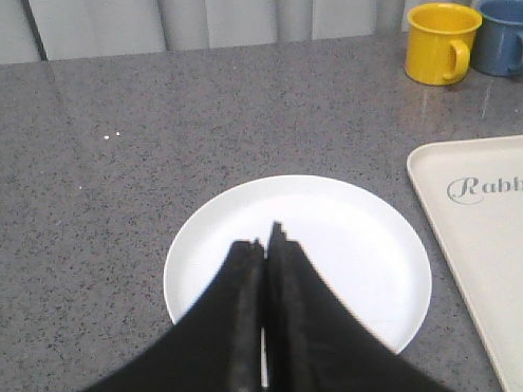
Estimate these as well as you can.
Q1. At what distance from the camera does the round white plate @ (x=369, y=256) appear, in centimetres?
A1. 39.3 centimetres

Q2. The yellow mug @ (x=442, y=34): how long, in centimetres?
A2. 9.6 centimetres

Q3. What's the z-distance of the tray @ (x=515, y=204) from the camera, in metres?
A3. 0.421 metres

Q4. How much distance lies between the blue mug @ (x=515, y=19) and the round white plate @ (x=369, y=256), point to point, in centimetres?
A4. 36.2 centimetres

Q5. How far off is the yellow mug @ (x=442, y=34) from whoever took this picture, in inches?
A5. 21.2 inches

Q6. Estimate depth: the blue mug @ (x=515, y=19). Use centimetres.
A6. 58.7 centimetres

